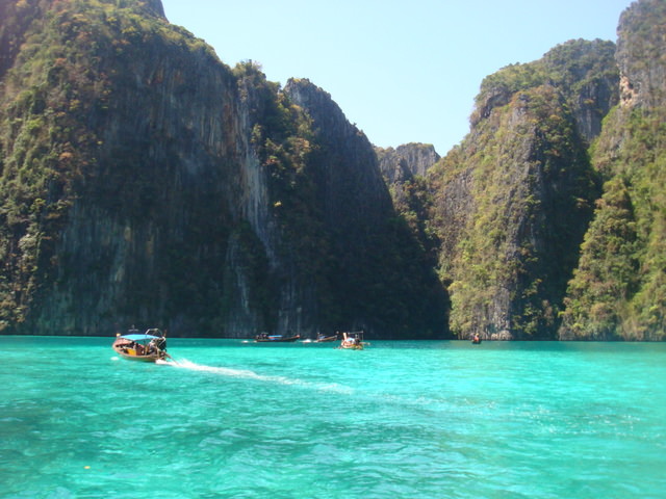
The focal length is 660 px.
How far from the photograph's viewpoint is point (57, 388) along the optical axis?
25.2 m

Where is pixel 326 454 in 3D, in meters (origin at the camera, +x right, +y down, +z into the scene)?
(-0.15, 4.53, 14.47)

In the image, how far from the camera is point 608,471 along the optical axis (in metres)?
13.3

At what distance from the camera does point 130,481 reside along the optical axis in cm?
1247

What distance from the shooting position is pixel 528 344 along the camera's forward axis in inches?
2876

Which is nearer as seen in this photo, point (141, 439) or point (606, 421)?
point (141, 439)

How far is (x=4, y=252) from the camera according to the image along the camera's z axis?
78688 millimetres

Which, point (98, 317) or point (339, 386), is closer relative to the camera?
point (339, 386)

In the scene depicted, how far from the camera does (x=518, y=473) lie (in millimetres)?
13188

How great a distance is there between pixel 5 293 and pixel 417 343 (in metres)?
48.6

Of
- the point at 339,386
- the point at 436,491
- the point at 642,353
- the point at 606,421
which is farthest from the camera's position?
the point at 642,353

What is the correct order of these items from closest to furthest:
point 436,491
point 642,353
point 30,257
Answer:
point 436,491 < point 642,353 < point 30,257

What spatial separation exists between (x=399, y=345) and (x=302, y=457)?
56588mm

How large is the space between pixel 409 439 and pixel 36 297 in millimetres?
69981

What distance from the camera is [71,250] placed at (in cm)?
7969

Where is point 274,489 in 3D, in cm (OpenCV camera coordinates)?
(-108, 441, 1207)

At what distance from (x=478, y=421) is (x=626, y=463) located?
523 cm

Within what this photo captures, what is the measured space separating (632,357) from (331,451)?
38940 mm

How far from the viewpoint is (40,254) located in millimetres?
77438

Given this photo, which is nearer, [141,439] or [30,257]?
[141,439]

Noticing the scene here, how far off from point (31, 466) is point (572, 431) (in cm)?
1314

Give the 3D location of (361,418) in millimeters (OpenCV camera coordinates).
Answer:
(836, 4939, 19172)

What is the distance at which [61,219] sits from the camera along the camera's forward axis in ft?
261
